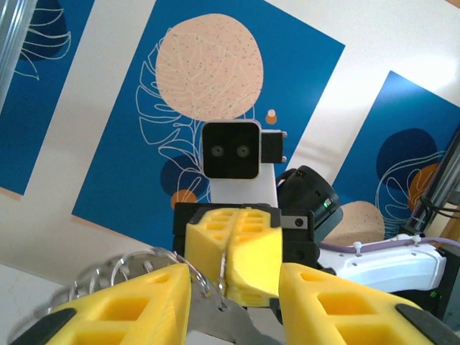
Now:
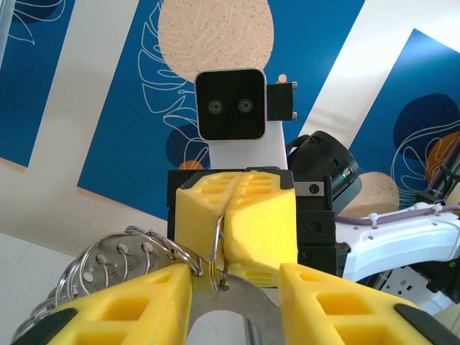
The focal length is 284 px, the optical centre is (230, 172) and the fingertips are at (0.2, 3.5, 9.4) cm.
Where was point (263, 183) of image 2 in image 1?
[256, 221]
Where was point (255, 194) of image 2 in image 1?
[250, 232]
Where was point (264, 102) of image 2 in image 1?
[259, 148]
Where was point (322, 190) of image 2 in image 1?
[306, 223]
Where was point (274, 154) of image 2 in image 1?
[266, 192]
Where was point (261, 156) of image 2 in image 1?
[255, 193]
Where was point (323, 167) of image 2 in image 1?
[307, 198]
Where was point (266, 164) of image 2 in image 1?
[259, 201]
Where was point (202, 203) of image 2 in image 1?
[208, 239]
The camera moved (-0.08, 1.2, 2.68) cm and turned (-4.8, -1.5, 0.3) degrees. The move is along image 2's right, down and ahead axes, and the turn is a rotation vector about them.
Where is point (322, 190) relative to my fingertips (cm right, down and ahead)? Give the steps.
In image 1: (306, 223)
Lens distortion: small
Corrected for the turn = (306, 223) rotated by (4.8, 1.5, -0.3) degrees = (313, 199)
Parallax in x = 313 - 322 = -9 px, too small to triangulate
Depth ~ 17.1 cm
Right of the camera = (x - centre x) * depth / focal length = (322 - 230) * 17.1 / 284 = 5.5 cm
Down from the camera = (y - centre y) * depth / focal length = (190 - 172) * 17.1 / 284 = 1.1 cm
Offset = (right, down, depth) - fingertips = (5.5, 1.1, 17.1) - (0.2, 3.5, 9.4) = (5.3, -2.4, 7.7) cm
Between the fingers? no
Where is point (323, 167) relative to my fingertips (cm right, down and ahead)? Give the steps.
In image 1: (307, 198)
Lens distortion: small
Corrected for the turn = (307, 198) rotated by (4.8, 1.5, -0.3) degrees = (315, 174)
Parallax in x = 315 - 323 = -8 px, too small to triangulate
Depth ~ 23.4 cm
Right of the camera = (x - centre x) * depth / focal length = (323 - 230) * 23.4 / 284 = 7.7 cm
Down from the camera = (y - centre y) * depth / focal length = (167 - 172) * 23.4 / 284 = -0.4 cm
Offset = (right, down, depth) - fingertips = (7.7, -0.4, 23.4) - (0.2, 3.5, 9.4) = (7.5, -3.9, 14.0) cm
Between the fingers? no
